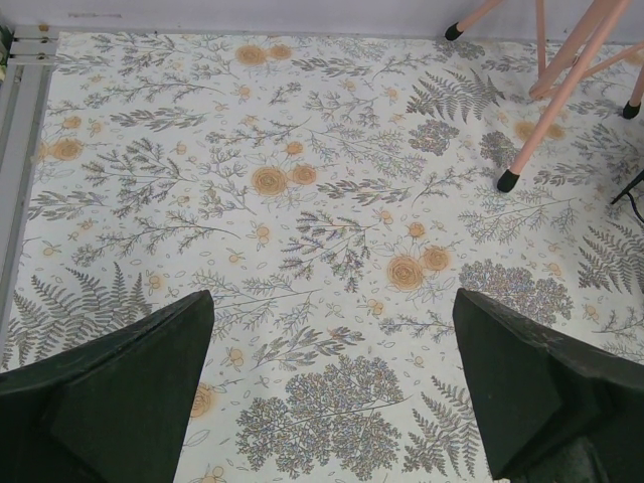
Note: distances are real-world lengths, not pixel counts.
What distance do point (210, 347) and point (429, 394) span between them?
21.0cm

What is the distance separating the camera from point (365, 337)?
1.388ft

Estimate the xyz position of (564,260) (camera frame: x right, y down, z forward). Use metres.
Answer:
(0.282, 0.022, 0.490)

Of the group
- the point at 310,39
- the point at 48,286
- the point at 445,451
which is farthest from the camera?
the point at 310,39

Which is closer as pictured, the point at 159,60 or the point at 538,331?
the point at 538,331

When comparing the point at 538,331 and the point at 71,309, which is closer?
the point at 538,331

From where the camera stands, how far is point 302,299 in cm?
43.4

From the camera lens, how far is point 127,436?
9.1 cm

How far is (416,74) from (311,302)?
36.9cm

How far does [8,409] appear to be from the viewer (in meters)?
0.058

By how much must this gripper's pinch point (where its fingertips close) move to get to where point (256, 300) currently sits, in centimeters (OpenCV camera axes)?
(-6.8, 3.8, 27.9)

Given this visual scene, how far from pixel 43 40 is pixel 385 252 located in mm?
512

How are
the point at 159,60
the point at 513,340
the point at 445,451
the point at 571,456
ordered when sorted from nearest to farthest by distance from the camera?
the point at 571,456, the point at 513,340, the point at 445,451, the point at 159,60

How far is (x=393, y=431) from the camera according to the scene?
1.267ft

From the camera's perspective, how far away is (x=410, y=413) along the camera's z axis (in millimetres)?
395

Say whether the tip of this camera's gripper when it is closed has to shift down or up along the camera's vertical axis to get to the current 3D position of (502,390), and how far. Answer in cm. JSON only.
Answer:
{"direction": "down", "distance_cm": 1.7}

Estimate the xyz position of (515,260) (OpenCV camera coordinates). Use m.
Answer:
(0.221, 0.021, 0.483)

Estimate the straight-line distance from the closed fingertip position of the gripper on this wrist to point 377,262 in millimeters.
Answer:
319

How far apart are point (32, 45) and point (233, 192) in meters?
0.343

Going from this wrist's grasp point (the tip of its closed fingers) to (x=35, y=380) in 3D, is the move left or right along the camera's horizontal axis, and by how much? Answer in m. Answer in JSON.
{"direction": "left", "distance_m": 0.050}

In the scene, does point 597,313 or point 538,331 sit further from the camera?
point 597,313

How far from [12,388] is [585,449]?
0.300ft

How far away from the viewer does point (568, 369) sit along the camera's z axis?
0.254 feet

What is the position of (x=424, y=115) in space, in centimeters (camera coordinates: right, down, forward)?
(13.6, -16.7, 56.9)

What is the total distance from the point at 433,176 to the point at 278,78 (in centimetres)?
23.8

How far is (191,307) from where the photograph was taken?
0.429 ft

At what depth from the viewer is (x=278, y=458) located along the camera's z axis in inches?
14.44
